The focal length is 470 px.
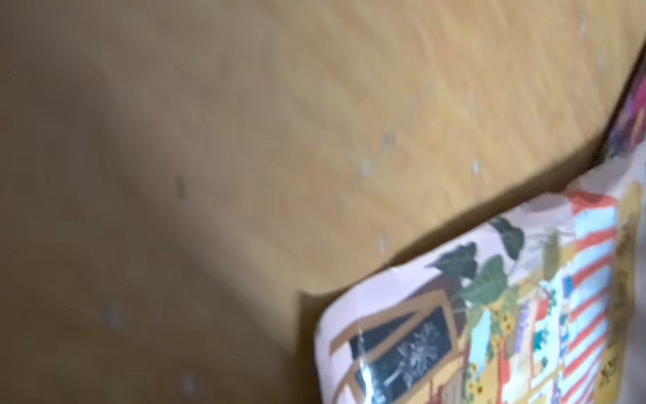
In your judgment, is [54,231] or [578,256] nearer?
[54,231]

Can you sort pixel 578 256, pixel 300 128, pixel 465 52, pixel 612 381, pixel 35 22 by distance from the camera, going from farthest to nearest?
pixel 612 381 > pixel 578 256 > pixel 465 52 > pixel 300 128 > pixel 35 22

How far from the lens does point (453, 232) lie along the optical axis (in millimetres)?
121

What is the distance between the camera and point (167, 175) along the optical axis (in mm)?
64

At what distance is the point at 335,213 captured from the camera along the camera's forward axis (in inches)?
3.52

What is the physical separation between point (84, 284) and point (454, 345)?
0.277 ft

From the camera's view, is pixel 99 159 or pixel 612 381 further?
pixel 612 381

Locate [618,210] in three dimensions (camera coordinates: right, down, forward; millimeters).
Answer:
(98, 3, 157)

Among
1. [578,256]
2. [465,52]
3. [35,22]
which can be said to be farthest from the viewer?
[578,256]

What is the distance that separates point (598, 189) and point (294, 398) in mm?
117

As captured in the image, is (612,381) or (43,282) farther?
(612,381)

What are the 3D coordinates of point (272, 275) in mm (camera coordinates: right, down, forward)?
(-9, 12, 82)

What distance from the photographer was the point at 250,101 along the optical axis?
7.0 cm

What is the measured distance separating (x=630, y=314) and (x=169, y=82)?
0.188 meters

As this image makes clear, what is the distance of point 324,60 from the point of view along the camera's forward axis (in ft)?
0.255

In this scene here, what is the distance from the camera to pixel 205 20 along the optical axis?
2.44 inches

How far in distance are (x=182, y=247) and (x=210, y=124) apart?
0.017 meters

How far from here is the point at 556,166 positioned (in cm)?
15.9

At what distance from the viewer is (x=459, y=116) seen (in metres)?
0.109

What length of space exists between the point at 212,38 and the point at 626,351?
192 millimetres

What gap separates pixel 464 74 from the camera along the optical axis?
10.7cm

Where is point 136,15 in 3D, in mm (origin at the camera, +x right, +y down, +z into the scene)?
(-22, -21, 56)

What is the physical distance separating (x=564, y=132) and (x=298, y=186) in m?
0.112
